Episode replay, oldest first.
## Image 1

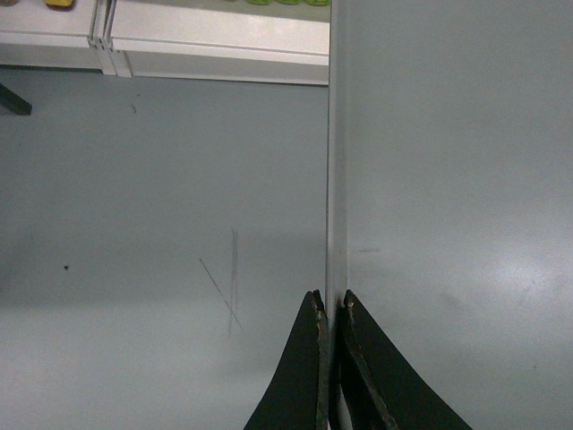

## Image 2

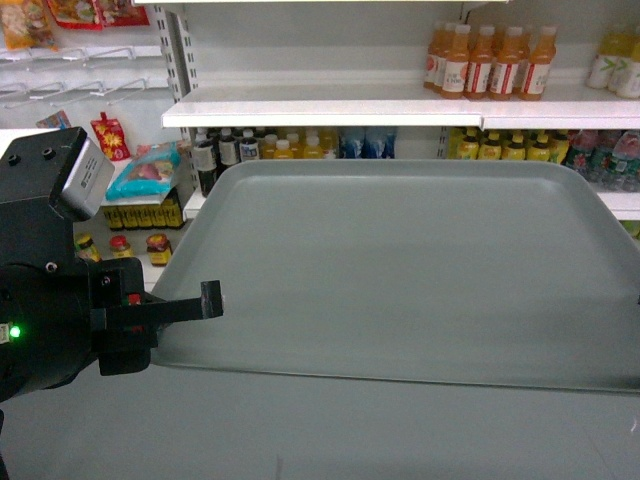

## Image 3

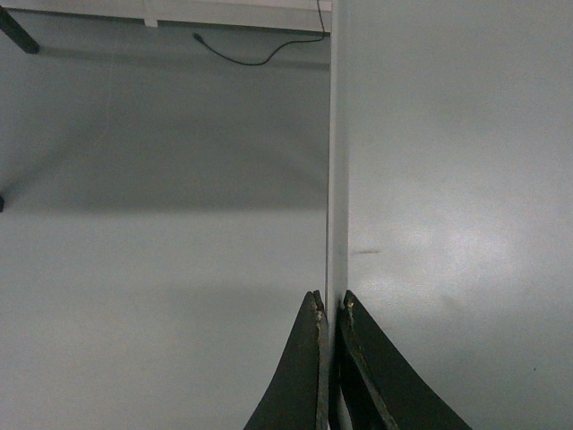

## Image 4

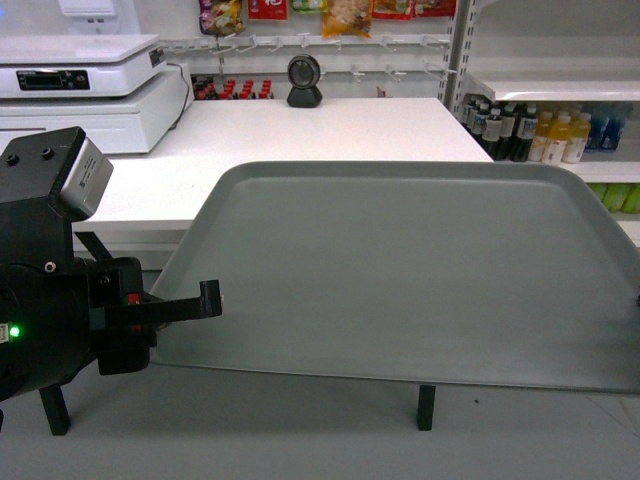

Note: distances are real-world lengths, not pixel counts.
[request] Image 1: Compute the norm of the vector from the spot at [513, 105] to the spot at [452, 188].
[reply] About 4.3 cm.
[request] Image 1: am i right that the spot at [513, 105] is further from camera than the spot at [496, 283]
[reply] Yep.
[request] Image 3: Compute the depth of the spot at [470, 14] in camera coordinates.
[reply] About 13.7 cm.
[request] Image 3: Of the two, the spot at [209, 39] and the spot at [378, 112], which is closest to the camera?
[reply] The spot at [378, 112].
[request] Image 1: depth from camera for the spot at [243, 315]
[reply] About 91.6 cm.
